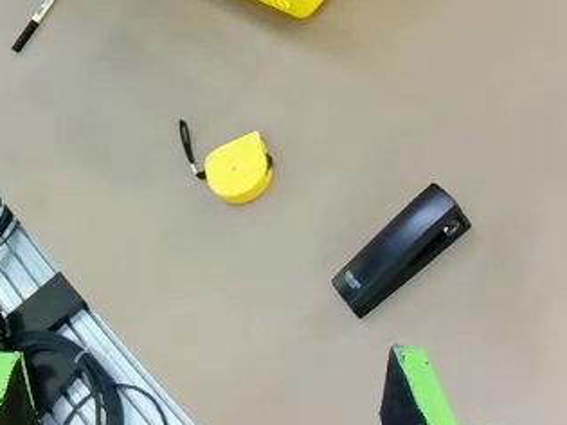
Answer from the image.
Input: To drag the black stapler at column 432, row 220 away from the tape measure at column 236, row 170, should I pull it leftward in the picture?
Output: No
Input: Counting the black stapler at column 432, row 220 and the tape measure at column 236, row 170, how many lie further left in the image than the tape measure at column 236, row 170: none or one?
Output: None
